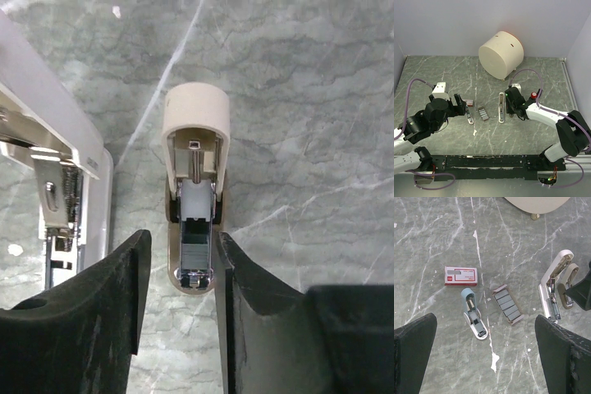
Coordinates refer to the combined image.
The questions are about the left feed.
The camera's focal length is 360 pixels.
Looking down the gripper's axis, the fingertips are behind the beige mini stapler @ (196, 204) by 1.9 centimetres.
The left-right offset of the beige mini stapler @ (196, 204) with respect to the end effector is 0.6 centimetres right.
